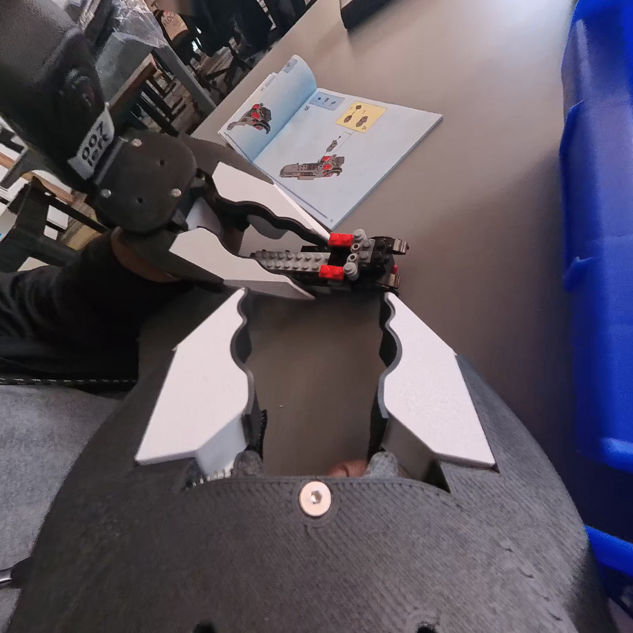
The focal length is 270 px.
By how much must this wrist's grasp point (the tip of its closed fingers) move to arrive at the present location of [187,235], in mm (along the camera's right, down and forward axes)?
(-86, -40, 26)

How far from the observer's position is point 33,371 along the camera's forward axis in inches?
10.60

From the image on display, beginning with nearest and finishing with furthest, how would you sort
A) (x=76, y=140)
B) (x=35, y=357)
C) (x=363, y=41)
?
(x=76, y=140)
(x=35, y=357)
(x=363, y=41)

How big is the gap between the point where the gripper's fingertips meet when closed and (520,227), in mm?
125

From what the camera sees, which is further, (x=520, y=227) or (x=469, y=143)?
(x=469, y=143)

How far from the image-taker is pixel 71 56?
0.349ft

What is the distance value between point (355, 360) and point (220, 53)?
5019mm

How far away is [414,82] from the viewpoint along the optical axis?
0.806 feet

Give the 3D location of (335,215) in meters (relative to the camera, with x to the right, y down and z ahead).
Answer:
(0.016, -0.088, 0.231)

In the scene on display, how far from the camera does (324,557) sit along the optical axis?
43mm

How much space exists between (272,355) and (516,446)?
6.58 inches

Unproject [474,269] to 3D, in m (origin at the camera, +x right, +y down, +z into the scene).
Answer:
(0.094, -0.028, 0.158)

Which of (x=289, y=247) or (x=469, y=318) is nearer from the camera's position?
(x=469, y=318)

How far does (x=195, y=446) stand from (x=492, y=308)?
154 millimetres

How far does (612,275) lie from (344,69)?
0.37 m

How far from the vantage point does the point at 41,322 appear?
283 millimetres

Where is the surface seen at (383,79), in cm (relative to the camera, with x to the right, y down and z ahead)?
(6.8, -24.2, 27.1)

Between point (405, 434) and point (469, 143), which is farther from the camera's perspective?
point (469, 143)

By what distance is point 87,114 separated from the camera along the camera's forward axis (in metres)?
0.13

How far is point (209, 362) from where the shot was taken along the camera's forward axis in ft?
0.28

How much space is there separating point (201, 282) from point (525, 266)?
0.20m

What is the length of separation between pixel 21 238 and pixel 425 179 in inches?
71.03

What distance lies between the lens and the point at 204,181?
0.18m

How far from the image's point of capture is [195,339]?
3.75 inches

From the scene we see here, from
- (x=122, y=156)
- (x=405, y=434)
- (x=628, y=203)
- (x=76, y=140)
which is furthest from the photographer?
(x=122, y=156)

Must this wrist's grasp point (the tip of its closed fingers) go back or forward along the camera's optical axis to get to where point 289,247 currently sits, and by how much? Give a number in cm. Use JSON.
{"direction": "forward", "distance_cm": 9.5}

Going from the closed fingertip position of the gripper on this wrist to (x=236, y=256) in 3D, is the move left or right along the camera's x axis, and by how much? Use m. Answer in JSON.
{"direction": "left", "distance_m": 0.053}
